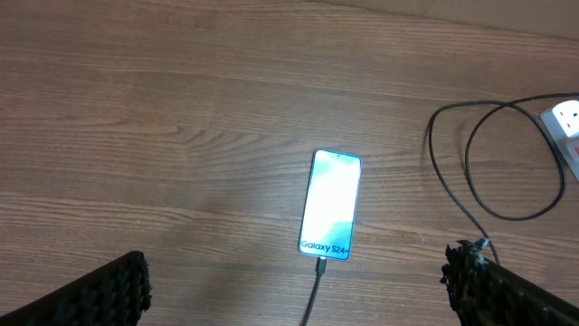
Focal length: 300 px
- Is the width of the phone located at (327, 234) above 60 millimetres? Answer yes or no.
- Yes.
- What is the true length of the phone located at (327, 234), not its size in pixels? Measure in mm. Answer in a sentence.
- A ruler laid along the phone located at (327, 234) would read about 156 millimetres.
